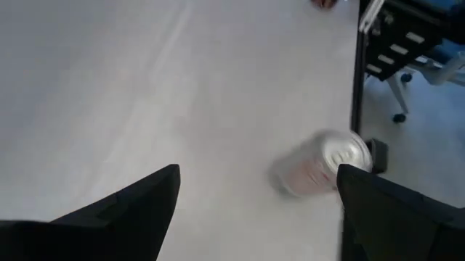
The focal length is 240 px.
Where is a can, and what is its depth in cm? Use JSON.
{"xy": [338, 148], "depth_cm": 23.4}
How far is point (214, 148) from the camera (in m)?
0.334
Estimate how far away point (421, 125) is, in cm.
168.5
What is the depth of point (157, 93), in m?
0.343
